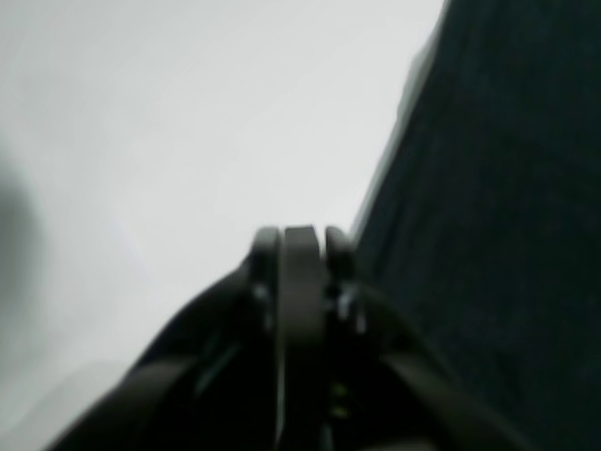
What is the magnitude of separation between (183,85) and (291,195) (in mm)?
65

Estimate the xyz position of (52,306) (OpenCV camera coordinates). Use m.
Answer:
(-0.093, 0.031, 0.200)

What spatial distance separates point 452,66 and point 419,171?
5.5 cm

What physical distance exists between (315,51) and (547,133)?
116 millimetres

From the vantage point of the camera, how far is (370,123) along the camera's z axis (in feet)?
0.794

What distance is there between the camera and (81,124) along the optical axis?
22.0 centimetres

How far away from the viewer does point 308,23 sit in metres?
0.248

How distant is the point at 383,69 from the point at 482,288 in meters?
0.107

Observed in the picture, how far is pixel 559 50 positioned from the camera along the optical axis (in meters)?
0.273

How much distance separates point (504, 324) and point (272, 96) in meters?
0.142

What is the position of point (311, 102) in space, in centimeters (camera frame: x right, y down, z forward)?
(0.5, -5.3, 24.0)

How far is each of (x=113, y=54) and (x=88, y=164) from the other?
49 millimetres

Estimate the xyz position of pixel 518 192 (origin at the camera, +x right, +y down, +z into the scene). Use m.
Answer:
(0.099, -0.015, 0.250)

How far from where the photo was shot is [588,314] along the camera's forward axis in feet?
0.796

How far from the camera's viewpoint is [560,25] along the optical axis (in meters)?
0.277

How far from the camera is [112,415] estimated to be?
0.069 m

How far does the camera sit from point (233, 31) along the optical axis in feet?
0.791

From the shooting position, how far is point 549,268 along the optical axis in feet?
0.800
